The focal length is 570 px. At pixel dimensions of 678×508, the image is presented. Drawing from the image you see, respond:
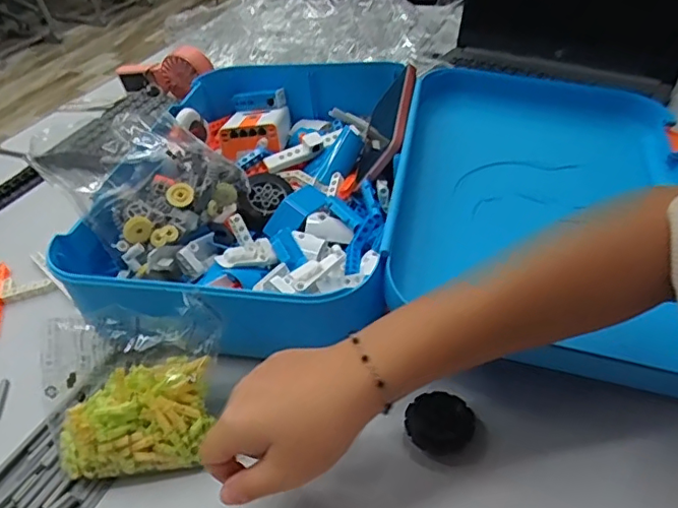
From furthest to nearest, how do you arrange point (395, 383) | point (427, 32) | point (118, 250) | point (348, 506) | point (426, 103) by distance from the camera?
point (427, 32)
point (426, 103)
point (118, 250)
point (348, 506)
point (395, 383)

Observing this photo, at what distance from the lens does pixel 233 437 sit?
1.072 feet

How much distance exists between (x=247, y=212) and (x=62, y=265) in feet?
0.576

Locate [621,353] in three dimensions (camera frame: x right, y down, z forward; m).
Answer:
(0.187, 0.065, 0.378)

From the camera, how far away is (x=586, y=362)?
390 millimetres

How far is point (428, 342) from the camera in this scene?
1.020 ft

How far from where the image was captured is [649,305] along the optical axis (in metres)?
0.349

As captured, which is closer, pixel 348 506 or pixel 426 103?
pixel 348 506

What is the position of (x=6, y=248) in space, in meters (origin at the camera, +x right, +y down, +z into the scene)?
(-0.361, -0.006, 0.623)

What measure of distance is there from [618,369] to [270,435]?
0.785ft

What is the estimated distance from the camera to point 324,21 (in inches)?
34.27

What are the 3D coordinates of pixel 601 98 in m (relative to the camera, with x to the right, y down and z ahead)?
(0.302, -0.180, 0.659)

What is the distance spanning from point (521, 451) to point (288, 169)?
386mm

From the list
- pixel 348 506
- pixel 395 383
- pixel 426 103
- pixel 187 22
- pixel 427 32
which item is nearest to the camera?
pixel 395 383

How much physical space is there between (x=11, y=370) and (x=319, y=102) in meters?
0.450

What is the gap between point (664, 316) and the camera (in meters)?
0.356

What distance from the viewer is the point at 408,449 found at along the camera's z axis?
405 millimetres

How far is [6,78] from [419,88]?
2.387 metres

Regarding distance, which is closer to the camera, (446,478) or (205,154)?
(446,478)

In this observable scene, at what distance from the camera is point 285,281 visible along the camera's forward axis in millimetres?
463

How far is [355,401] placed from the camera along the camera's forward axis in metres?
0.313

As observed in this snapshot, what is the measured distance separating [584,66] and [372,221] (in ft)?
1.503

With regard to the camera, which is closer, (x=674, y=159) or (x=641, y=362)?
(x=641, y=362)
